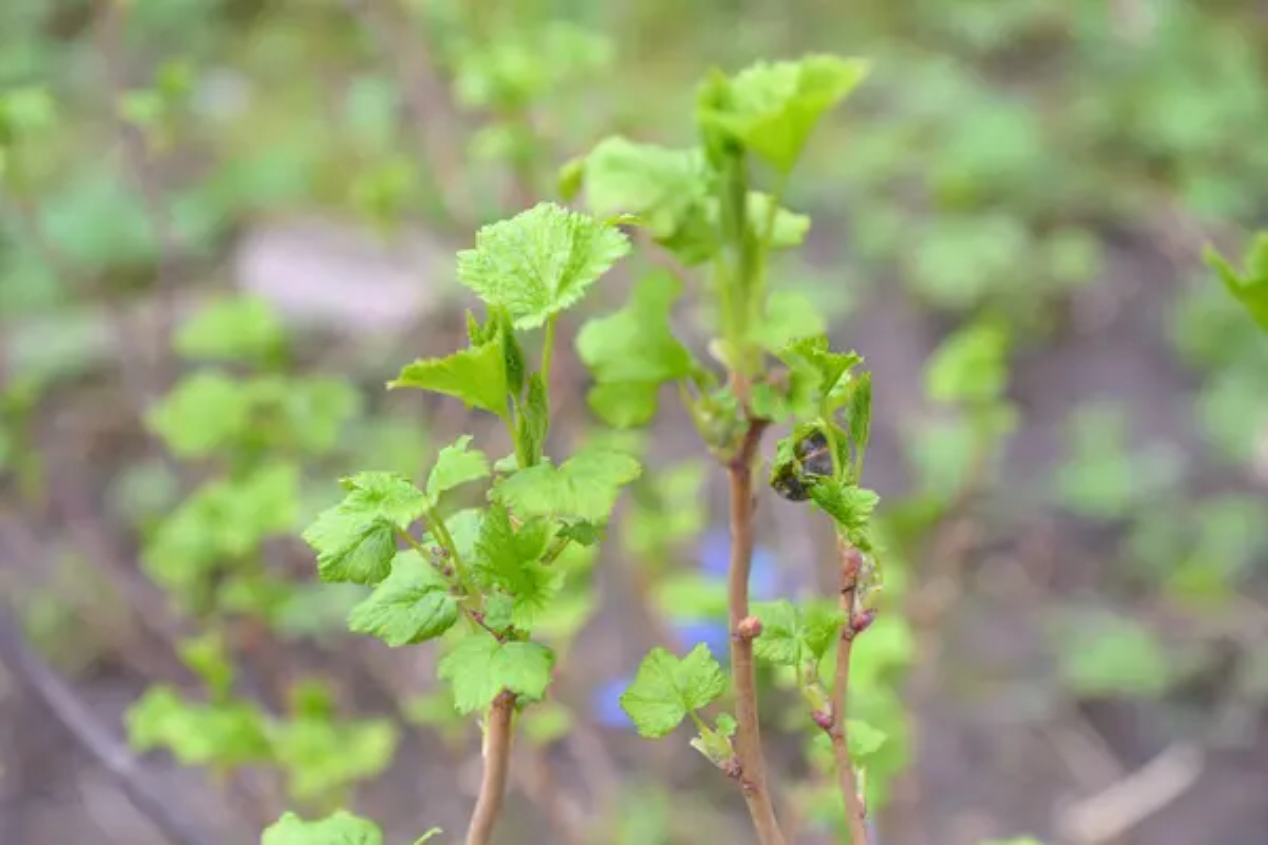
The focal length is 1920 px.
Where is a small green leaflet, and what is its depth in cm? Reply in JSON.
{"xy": [780, 104], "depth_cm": 36.3}
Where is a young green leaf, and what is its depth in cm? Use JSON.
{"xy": [539, 260], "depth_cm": 38.4}
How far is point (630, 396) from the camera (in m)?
0.400
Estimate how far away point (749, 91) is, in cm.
37.1
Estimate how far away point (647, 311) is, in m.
0.392
